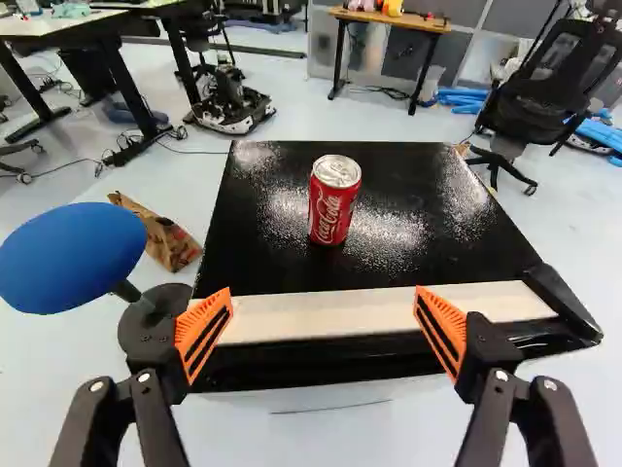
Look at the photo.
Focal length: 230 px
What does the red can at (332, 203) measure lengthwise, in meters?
Roughly 0.115 meters
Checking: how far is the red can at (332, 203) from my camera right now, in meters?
Roughly 0.256 meters
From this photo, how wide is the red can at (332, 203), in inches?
Roughly 2.1 inches
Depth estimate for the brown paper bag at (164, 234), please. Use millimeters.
Roughly 976 millimeters
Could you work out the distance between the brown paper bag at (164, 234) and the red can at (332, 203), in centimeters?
Roughly 98.3 centimeters
